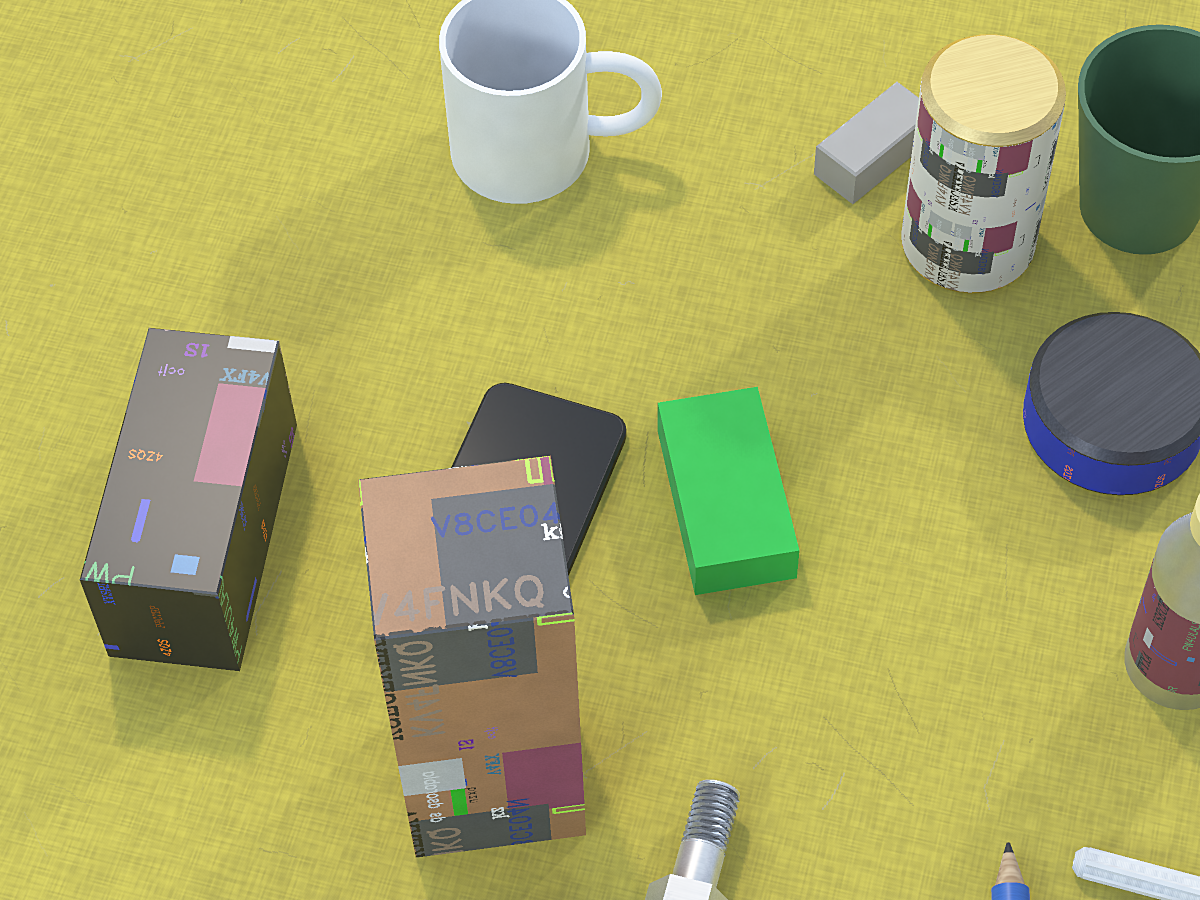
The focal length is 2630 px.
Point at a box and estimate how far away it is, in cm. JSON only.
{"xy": [477, 652], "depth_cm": 98.5}
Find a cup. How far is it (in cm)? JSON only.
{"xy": [1148, 118], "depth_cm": 130.3}
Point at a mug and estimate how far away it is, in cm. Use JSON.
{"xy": [535, 122], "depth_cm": 127.1}
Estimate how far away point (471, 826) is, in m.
1.114
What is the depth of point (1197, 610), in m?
1.092
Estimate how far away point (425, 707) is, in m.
1.017
